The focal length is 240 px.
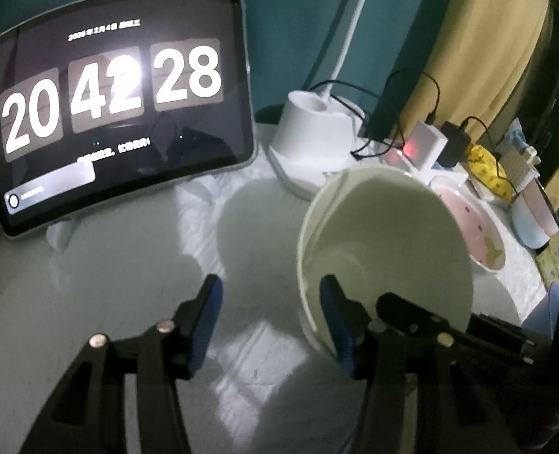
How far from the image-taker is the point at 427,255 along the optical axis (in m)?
0.146

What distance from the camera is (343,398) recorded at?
12.2 cm

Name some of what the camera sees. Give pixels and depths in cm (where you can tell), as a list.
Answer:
- yellow curtain (476, 48)
- tablet clock (113, 99): 12.6 cm

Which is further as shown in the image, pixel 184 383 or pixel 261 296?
pixel 261 296

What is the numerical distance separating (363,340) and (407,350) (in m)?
0.018

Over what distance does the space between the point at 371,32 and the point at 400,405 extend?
0.315 m

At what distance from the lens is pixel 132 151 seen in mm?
151

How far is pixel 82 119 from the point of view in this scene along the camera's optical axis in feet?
0.384

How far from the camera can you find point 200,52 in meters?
0.150

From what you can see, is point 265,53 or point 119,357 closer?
point 119,357

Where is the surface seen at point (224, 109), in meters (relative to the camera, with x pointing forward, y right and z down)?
(0.182, -0.046, -0.099)

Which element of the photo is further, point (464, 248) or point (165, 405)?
point (464, 248)

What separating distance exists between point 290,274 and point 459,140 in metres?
0.322

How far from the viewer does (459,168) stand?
332 millimetres

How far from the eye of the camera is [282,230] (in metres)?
0.195

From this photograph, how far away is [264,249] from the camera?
17.9cm

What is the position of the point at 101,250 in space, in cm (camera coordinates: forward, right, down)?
(14.1, -13.0, 1.8)

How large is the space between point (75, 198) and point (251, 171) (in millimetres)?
163
